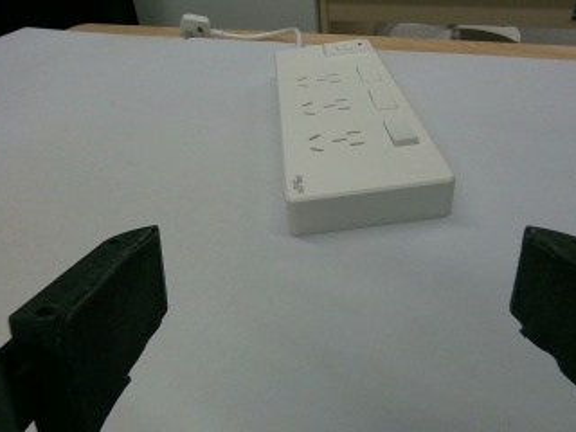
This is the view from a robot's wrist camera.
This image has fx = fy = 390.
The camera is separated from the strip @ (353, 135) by 231 millimeters.
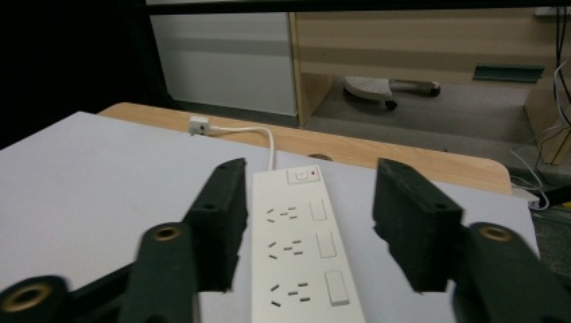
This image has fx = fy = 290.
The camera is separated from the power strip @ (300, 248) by 270 millimeters.
